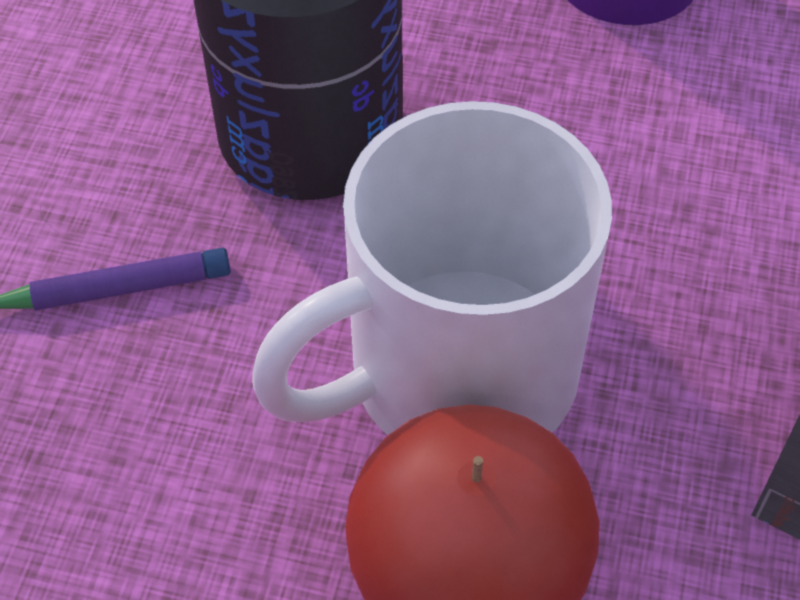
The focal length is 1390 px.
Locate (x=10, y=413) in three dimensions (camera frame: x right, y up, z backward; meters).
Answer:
(-0.127, -0.037, -0.454)

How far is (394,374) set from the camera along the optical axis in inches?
16.22

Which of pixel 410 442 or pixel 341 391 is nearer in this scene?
pixel 410 442

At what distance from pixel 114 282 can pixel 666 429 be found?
0.622 feet

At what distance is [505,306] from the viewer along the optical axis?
14.61 inches

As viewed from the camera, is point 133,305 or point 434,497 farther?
point 133,305

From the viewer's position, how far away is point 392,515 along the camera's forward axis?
36.8cm

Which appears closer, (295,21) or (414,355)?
(414,355)

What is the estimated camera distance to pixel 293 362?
1.522 feet

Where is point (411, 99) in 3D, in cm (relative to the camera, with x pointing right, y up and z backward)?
(0.4, 7.6, -52.8)

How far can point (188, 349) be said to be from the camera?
467 mm

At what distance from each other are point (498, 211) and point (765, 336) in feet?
0.33

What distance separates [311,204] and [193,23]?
103 millimetres

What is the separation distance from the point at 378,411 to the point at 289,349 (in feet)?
0.21

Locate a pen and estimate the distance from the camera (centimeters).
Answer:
[118, 280], 47.1 centimeters

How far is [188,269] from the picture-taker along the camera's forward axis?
0.47 meters

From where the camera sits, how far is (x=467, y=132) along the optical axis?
41.8 cm

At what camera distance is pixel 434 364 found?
1.296ft
